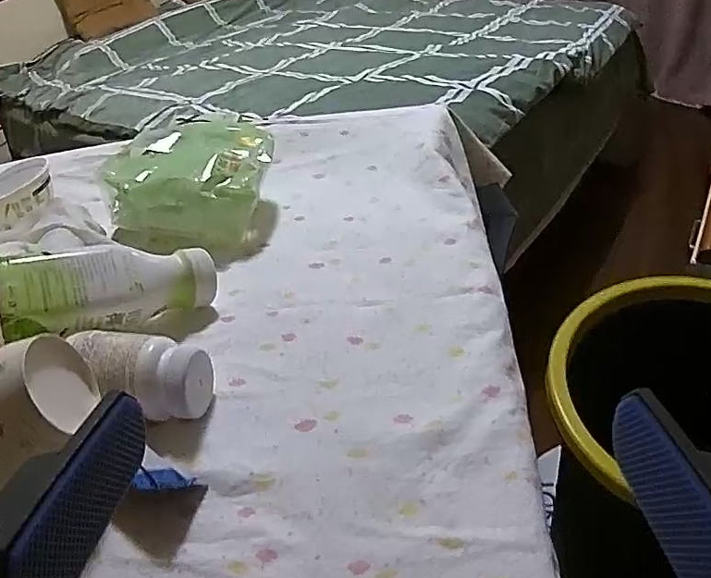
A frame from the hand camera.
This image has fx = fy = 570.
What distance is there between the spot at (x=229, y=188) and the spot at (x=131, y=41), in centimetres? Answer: 205.4 cm.
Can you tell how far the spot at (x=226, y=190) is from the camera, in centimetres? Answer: 42.9 cm.
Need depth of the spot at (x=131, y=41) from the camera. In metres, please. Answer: 2.060 m.
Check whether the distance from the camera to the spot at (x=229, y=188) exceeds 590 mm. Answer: No.
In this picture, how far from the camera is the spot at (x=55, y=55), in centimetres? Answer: 205.1 cm.
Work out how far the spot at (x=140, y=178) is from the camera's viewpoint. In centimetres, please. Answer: 43.4 cm.
